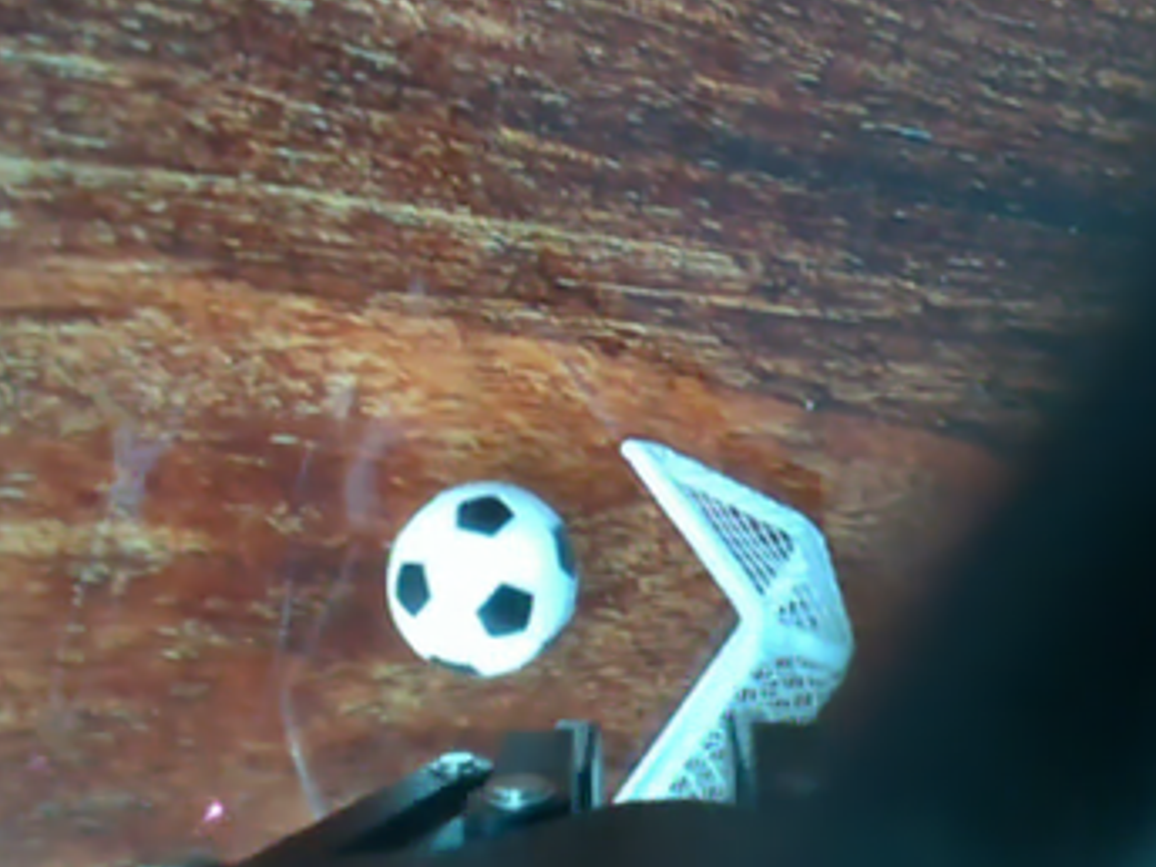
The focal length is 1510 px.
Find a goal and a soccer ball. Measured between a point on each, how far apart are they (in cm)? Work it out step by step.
Goal: at (774, 673), depth ≈ 26.5 cm
Soccer ball: at (485, 566), depth ≈ 27.2 cm
Gap across the image ≈ 5.4 cm
Depth gap = 27.2 − 26.5 = 0.7 cm
Straight-line distance = √(gap across the image² + depth gap²) = √(5.4² + 0.7²) = 5.4 cm
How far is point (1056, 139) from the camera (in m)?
0.325
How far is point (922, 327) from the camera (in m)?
0.332
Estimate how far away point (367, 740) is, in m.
0.317
